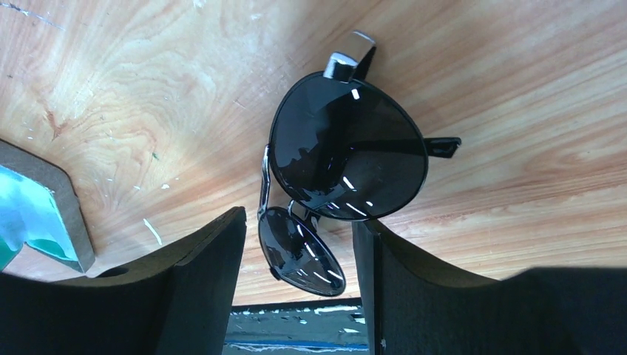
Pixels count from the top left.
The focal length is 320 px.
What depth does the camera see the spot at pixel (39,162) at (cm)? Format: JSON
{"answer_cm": 21.3}
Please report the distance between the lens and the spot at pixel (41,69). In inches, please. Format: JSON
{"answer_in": 6.1}
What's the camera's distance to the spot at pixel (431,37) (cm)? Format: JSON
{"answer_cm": 9.4}
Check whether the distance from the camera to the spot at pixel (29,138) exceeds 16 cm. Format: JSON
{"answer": true}
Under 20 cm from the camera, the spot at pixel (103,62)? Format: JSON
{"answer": true}
